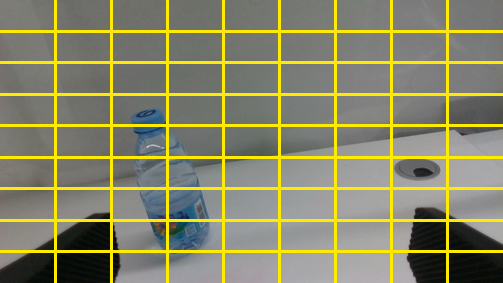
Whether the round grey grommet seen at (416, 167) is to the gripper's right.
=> yes
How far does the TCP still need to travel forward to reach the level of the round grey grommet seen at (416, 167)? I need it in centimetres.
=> 35.5 centimetres in the pointing direction.
